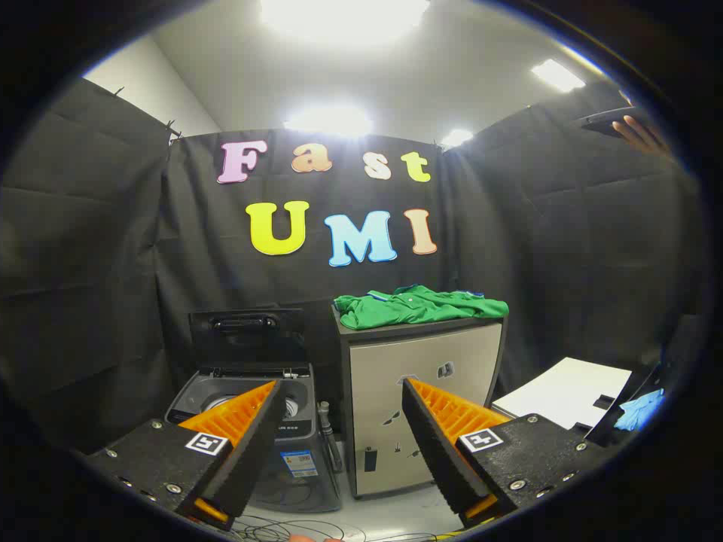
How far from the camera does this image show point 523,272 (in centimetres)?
105.0

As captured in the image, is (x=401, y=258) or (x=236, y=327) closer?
(x=236, y=327)

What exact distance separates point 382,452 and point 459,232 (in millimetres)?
1357

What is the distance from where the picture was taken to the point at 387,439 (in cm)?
48.8

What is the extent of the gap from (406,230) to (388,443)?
46.45 inches

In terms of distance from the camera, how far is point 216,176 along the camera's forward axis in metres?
1.047

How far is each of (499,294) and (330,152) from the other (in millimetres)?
1326

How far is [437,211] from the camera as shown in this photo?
1446 millimetres

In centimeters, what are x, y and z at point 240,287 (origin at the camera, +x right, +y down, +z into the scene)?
(-57.4, 8.8, 107.4)

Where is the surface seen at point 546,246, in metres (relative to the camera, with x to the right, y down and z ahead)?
(0.892, -0.146, 0.937)

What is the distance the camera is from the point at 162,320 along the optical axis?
2.707 feet

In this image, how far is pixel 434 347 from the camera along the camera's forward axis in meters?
0.494

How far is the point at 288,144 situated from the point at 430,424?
154.5 centimetres

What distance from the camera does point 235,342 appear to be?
64.3 centimetres

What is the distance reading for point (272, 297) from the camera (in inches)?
44.73

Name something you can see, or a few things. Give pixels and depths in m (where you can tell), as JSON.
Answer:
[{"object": "blue cloth", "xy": [642, 409]}, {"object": "small grey cabinet", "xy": [382, 385], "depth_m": 0.479}, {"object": "dark top-loading washing machine", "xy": [300, 486]}, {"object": "green garment", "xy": [419, 306]}]

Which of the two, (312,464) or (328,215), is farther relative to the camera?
(328,215)

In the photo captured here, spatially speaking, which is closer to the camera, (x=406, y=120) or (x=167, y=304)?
(x=167, y=304)
